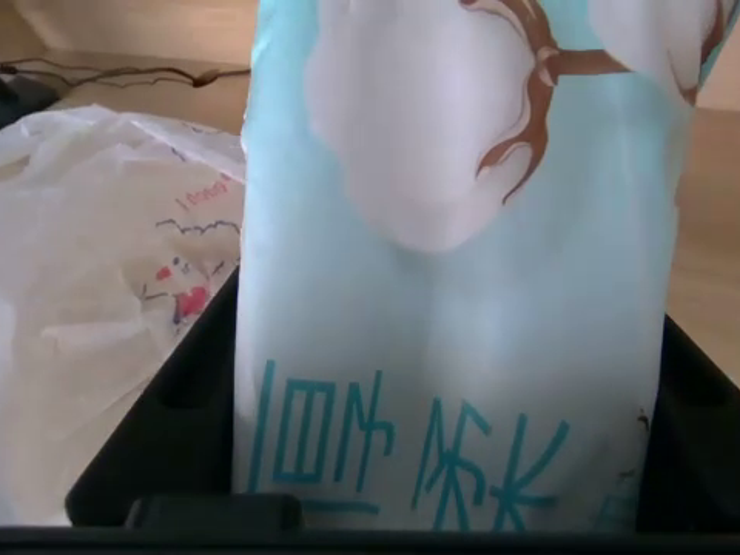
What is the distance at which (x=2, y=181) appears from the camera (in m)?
0.344

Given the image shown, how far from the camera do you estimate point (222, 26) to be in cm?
68.0

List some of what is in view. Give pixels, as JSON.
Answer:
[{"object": "tissue pack", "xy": [460, 264]}]

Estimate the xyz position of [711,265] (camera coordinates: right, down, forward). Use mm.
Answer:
(214, -7, 304)

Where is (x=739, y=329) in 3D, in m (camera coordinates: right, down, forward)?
(0.208, 0.029, 0.273)

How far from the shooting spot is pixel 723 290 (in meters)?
0.291

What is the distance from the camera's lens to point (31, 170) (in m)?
0.343

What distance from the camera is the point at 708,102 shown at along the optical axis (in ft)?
1.178

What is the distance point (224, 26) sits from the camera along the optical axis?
68.0 centimetres

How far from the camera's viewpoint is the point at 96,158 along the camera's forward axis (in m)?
0.363

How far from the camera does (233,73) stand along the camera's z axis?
2.415 ft
